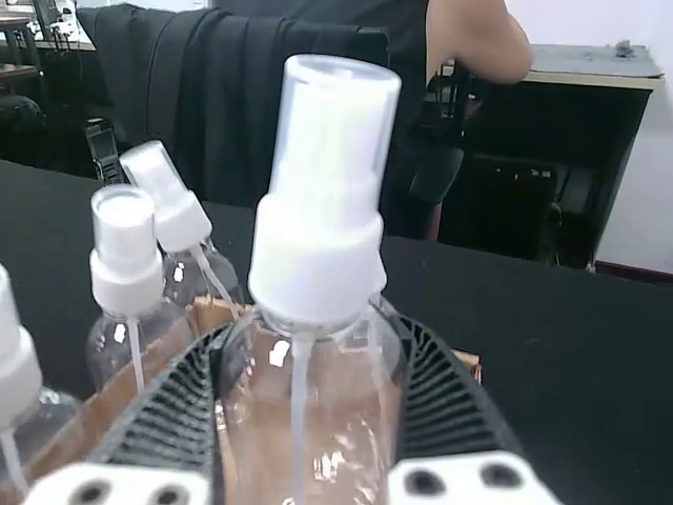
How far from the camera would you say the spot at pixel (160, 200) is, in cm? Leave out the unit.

19.0

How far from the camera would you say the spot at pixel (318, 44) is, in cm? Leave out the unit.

52.3

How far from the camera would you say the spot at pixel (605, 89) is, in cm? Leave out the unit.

132.0

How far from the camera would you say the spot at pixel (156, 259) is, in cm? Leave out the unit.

16.7

